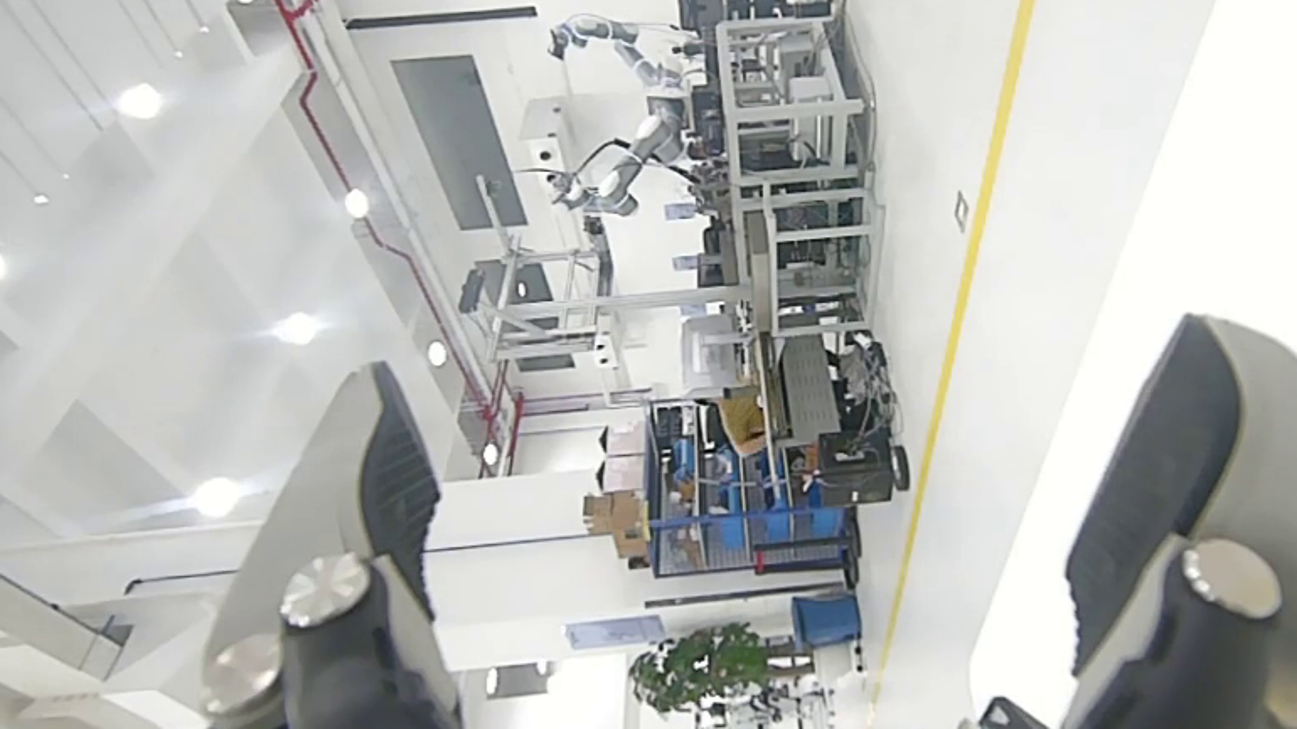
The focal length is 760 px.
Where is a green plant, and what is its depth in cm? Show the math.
Pixel: (721, 659)
Edge pixels: (634, 689), (765, 645)
Size in the image = √((765 - 634)² + (689 - 645)²) = 138 px
True size ≈ 105.6 cm
Depth = focal length × true size / size in the image = 760 × 105.6 / 138 = 581.6 cm
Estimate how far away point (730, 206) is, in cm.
421.5
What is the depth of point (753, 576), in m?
5.51
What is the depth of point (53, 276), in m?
3.85
